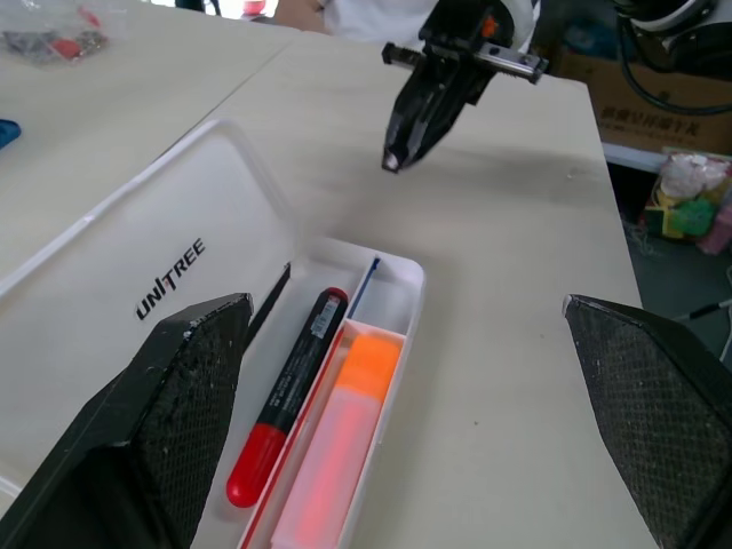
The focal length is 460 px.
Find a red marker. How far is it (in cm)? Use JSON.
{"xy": [278, 416], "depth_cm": 21.1}
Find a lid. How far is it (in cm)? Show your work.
Position in the image: (372, 359)
Edge pixels: (346, 358), (393, 374)
Apparent size = sqrt((393 - 346)^2 + (374 - 358)^2) = 50 px
True size ≈ 2.6 cm
Distance from the camera = focal length * true size / apparent size = 460 * 2.6 / 50 = 23.9 cm
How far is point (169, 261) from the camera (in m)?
0.217
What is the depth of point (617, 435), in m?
0.081
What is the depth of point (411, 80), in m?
0.291
